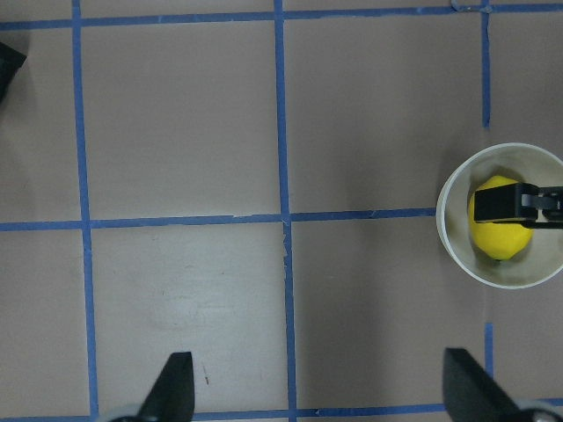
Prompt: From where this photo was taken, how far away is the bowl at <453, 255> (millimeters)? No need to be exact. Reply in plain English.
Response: The distance from the camera to the bowl at <453, 255> is 416 mm.

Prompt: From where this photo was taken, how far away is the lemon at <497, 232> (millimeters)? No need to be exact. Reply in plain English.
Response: The distance from the camera to the lemon at <497, 232> is 434 mm.

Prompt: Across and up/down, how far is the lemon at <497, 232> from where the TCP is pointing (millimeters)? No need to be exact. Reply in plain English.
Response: The alignment correction needed for the lemon at <497, 232> in the gripper frame is 213 mm right and 5 mm up.

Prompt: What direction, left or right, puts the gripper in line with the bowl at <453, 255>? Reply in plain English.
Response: Relative to my fingers, the bowl at <453, 255> is on my right.

